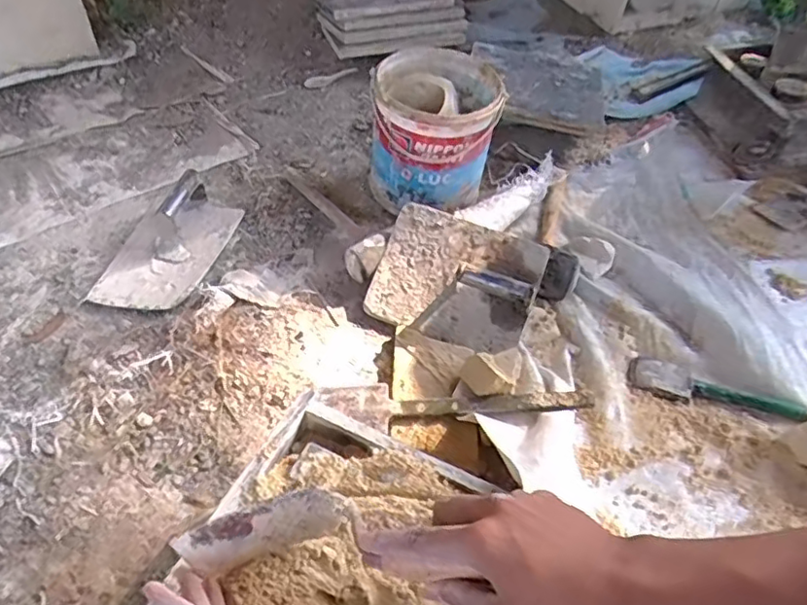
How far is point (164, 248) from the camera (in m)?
0.817
